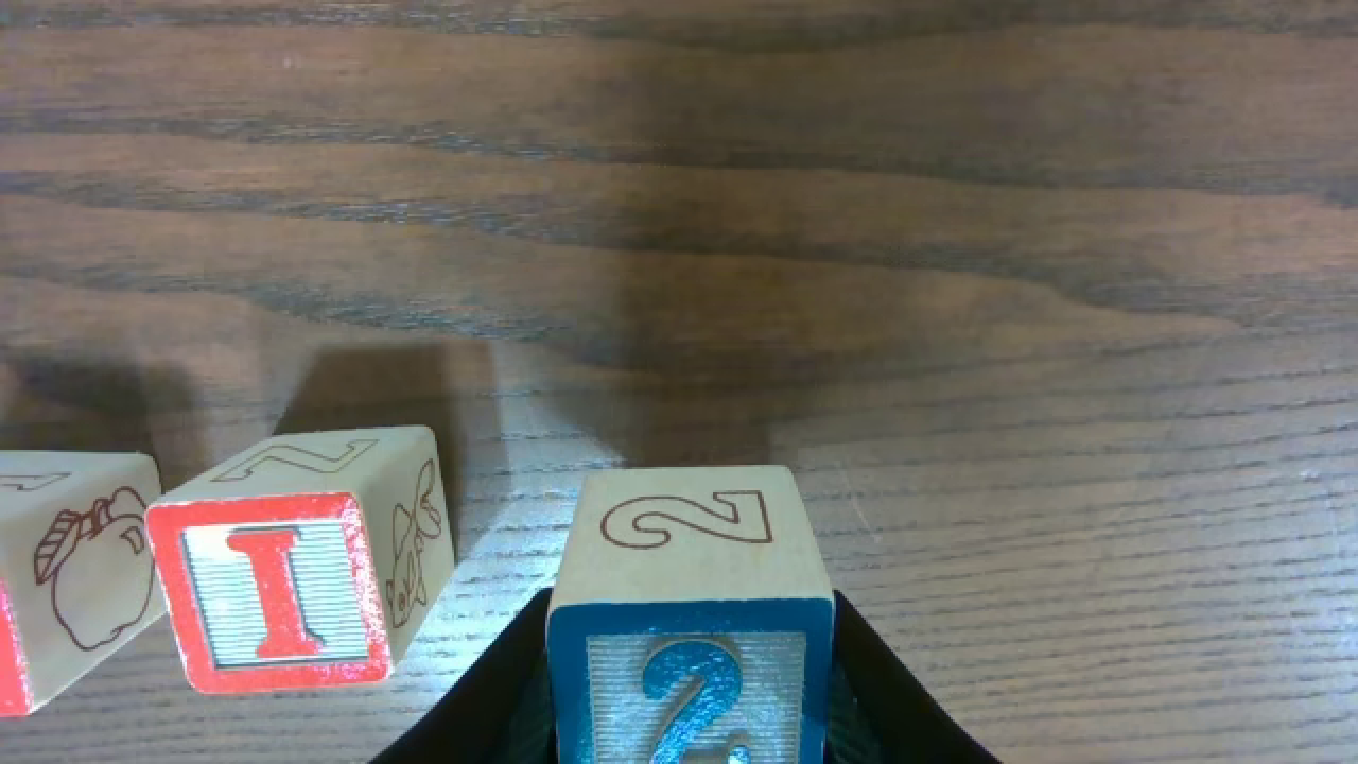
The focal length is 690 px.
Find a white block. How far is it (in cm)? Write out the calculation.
Pixel: (81, 601)
Edge pixels: (82, 455), (82, 675)
Span in pixels = 675 - 455 = 220 px
Actual span ≈ 3.6 cm
Depth = focal length * actual span / span in pixels = 690 * 3.6 / 220 = 11.3 cm
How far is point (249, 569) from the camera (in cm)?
9.4
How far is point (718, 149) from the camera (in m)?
0.111
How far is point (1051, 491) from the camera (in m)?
0.126
